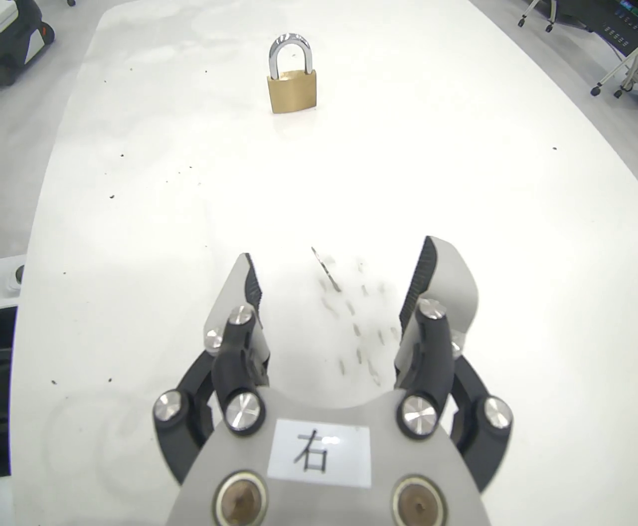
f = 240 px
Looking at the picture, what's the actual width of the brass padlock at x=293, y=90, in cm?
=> ~3.9 cm.
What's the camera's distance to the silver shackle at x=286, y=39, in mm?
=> ~190 mm.
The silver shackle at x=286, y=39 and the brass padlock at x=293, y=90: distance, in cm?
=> ~3.8 cm.
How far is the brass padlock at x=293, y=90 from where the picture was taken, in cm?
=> ~21.6 cm.
